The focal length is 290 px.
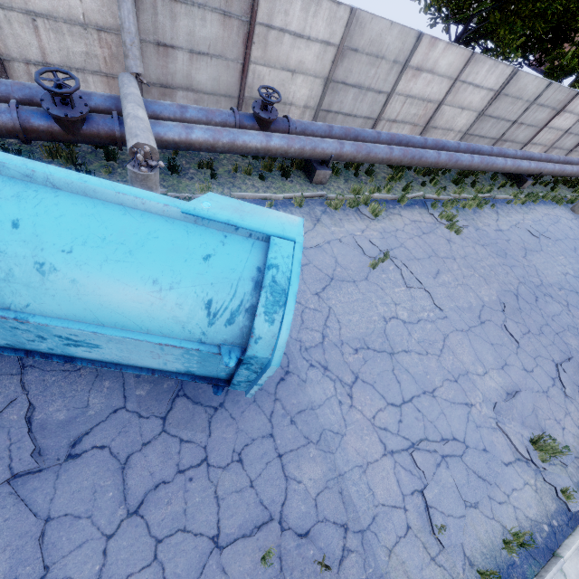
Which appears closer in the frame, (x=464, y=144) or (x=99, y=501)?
(x=99, y=501)

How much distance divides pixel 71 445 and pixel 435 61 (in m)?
15.0

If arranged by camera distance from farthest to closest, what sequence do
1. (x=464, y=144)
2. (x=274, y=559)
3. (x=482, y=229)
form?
(x=464, y=144), (x=482, y=229), (x=274, y=559)

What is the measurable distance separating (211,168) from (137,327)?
6.42m

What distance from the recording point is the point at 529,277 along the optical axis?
988 cm

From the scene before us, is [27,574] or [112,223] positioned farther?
[27,574]

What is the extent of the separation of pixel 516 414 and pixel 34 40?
13.6 metres

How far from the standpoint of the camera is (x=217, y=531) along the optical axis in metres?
3.74

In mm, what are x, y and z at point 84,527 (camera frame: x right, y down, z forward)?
(-2415, 2810, 3412)

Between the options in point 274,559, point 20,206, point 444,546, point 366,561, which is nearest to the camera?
point 20,206

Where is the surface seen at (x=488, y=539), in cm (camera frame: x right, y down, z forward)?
(321, 402, 466)

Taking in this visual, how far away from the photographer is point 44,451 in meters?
3.64

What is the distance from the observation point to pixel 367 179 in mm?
10492

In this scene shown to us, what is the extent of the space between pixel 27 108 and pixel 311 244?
625cm

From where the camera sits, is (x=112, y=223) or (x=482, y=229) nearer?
(x=112, y=223)

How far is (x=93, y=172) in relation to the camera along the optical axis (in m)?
6.73

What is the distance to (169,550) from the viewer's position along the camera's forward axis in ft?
11.5

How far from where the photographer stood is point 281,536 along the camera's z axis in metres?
3.88

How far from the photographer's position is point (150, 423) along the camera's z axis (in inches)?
165

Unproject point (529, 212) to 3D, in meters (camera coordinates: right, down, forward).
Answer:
(11.05, -3.56, 13.32)

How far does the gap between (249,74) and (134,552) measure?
1099cm

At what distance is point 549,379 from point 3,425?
1076cm

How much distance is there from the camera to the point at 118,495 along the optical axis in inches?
144
